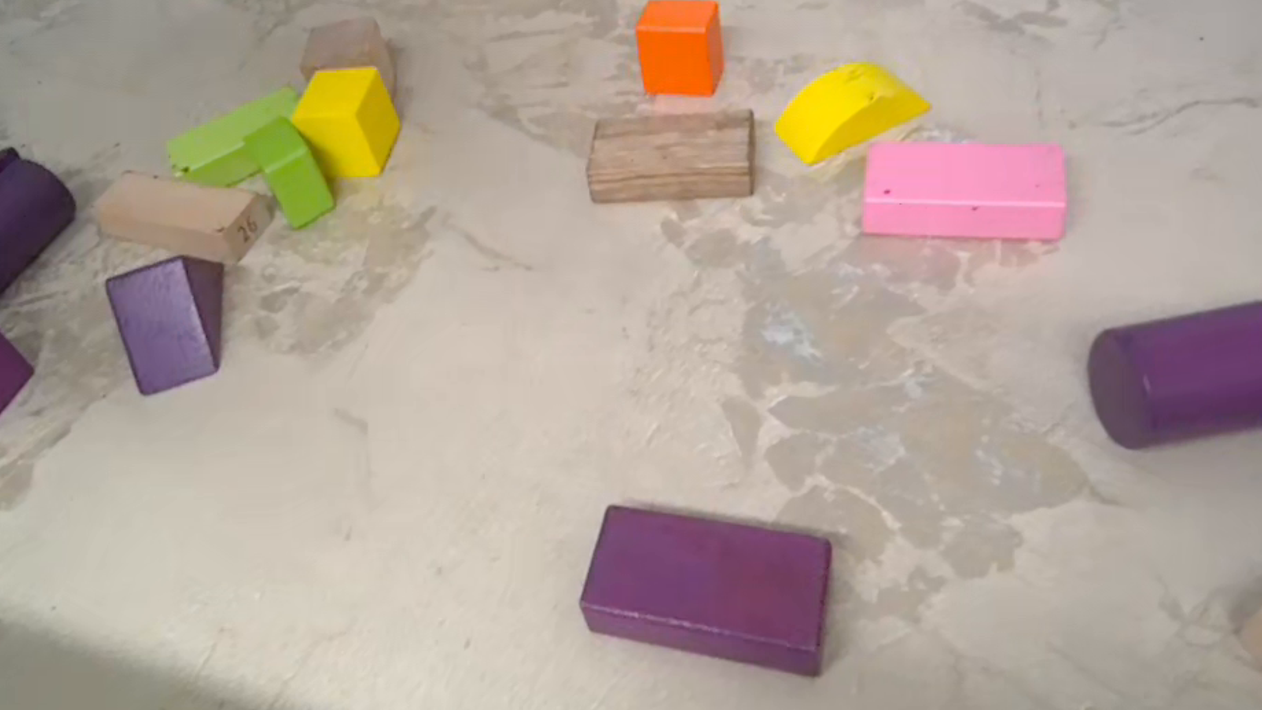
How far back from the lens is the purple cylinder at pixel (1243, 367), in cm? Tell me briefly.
Around 22.6 centimetres.
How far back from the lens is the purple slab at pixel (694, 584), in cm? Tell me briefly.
Around 23.1 centimetres.
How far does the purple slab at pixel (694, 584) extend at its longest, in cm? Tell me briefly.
5.9 centimetres, roughly.
